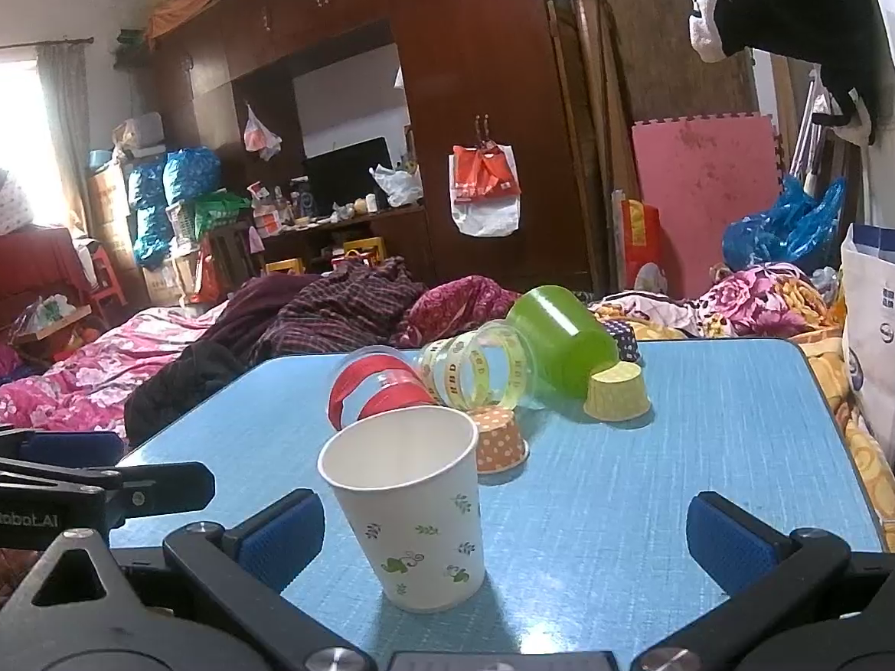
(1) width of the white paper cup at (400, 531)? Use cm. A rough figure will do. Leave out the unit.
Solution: 5
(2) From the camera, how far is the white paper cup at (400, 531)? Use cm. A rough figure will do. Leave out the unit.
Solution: 21
